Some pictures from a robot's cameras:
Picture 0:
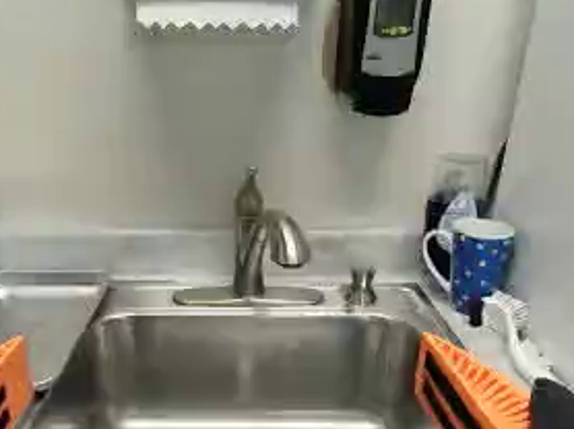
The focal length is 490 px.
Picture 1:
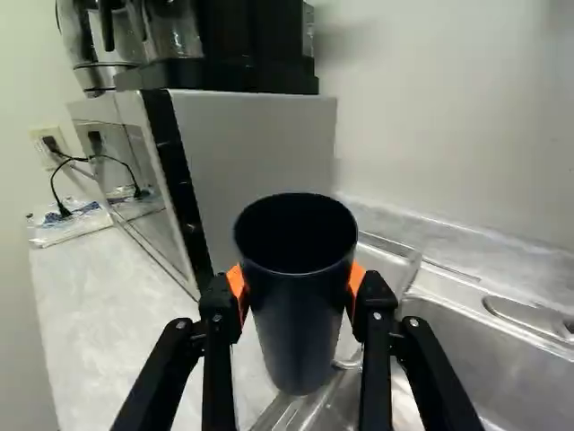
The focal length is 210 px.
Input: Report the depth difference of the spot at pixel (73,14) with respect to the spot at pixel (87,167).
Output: About -23.4 centimetres.
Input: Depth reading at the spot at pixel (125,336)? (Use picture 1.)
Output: About 33.0 centimetres.
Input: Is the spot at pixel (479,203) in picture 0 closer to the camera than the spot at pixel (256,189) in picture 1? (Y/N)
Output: N.
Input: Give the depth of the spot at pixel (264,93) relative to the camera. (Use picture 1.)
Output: About 30.4 centimetres.
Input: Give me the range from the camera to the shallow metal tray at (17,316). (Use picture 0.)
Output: About 75.5 centimetres.
